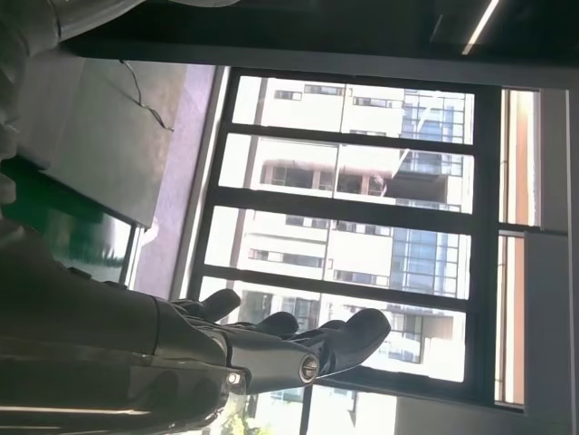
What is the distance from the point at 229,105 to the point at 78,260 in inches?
92.01

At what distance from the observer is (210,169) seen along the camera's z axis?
8.538 feet

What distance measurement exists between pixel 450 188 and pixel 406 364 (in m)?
1.05

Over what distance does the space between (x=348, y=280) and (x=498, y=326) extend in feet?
2.75

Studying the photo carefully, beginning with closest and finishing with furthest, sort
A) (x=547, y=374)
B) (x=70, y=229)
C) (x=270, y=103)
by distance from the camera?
(x=70, y=229) < (x=547, y=374) < (x=270, y=103)

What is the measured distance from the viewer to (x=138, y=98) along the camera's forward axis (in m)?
0.59

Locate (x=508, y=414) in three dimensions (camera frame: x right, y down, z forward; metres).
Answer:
(1.096, 0.984, 1.933)

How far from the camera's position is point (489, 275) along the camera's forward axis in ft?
7.14

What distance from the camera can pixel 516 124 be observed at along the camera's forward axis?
93.76 inches

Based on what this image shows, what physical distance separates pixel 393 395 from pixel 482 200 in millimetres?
1212

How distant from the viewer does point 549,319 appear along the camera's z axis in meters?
1.96

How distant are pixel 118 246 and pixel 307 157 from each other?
6.502ft

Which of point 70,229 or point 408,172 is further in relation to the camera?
point 408,172

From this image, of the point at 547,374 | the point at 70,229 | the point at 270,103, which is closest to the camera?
the point at 70,229

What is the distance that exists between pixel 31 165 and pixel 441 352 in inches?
86.08

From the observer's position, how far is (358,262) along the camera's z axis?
2315 millimetres

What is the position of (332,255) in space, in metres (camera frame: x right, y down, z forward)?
(0.258, 0.227, 2.352)

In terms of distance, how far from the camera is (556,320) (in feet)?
6.40

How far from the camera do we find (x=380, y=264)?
2291 mm

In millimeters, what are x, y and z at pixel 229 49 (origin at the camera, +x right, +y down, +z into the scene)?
(-60, -166, 385)

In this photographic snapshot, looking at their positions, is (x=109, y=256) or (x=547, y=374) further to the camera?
(x=547, y=374)

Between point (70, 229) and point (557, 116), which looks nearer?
point (70, 229)

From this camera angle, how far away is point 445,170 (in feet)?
7.78
